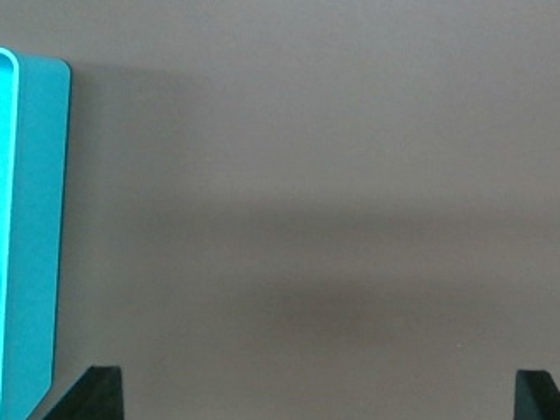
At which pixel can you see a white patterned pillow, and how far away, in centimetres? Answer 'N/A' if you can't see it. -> N/A
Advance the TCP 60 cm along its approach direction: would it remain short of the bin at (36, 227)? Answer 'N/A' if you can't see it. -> No
